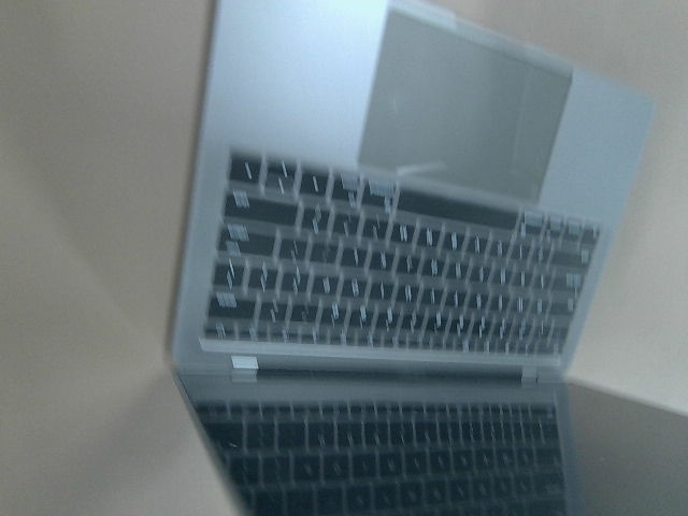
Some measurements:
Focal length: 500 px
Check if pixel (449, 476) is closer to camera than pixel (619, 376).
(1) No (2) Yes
(2)
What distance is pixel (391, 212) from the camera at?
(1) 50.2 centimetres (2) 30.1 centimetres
(2)
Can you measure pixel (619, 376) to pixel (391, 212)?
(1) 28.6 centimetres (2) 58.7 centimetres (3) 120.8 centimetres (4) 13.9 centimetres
(1)
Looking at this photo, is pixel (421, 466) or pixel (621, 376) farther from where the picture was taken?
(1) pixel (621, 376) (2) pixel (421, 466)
(1)
